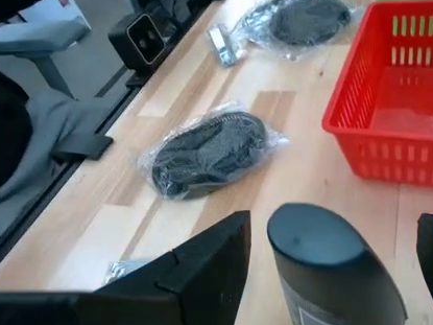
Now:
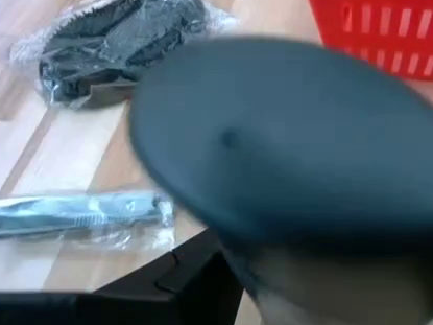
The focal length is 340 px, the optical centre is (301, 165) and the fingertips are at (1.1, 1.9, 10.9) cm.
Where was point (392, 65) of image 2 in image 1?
[396, 175]
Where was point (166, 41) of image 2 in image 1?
[239, 154]
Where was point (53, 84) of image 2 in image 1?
[167, 184]
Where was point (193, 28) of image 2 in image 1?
[257, 145]
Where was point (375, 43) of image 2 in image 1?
[381, 163]
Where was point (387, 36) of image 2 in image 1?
[389, 159]
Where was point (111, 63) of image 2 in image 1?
[202, 169]
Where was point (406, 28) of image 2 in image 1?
[400, 155]
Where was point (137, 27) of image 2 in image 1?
[219, 144]
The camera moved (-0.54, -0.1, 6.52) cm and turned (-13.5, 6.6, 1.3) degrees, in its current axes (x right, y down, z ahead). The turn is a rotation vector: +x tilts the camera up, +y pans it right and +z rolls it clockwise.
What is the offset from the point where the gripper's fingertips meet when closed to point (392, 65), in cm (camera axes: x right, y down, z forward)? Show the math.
In image 1: (396, 175)
Lens distortion: small
With the camera's turn undone = (396, 175) rotated by (13.5, -6.6, -1.3) degrees = (356, 93)
Parallax in x = 356 - 392 = -36 px
Pixels from centre = 356 - 301 = 55 px
Depth = (focal length * move right - pixels from centre * move ahead) / parallax = (340 * (-0.54) - 55 * 6.52) / (-36) = (-183.6 - 358.6) / (-36) = -542.2 / (-36) = 15.1 cm
Right of the camera = (x - centre x) * depth / focal length = (392 - 301) * 15.1 / 340 = 4.0 cm
Down from the camera = (y - centre y) * depth / focal length = (65 - 165) * 15.1 / 340 = -4.4 cm
Offset = (right, down, depth) - fingertips = (4.0, -4.4, 15.1) - (1.1, 1.9, 10.9) = (2.9, -6.3, 4.2) cm
Between the fingers? no
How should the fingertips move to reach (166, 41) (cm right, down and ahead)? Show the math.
In image 1: (239, 154)
Lens distortion: small
With the camera's turn undone = (239, 154) rotated by (13.5, -6.6, -1.3) degrees = (193, 72)
Parallax in y = 72 - 41 = 31 px
Pixels from centre = 72 - 165 = -93 px
Depth = (focal length * move down - pixels from centre * move ahead) / parallax = (340 * (-0.1) - (-93) * 6.52) / 31 = (-34 - (-606.36)) / 31 = 572.36 / 31 = 18.5 cm
Right of the camera = (x - centre x) * depth / focal length = (166 - 301) * 18.5 / 340 = -7.3 cm
Down from the camera = (y - centre y) * depth / focal length = (41 - 165) * 18.5 / 340 = -6.7 cm
Offset = (right, down, depth) - fingertips = (-7.3, -6.7, 18.5) - (1.1, 1.9, 10.9) = (-8.4, -8.6, 7.6) cm
Between the fingers? no
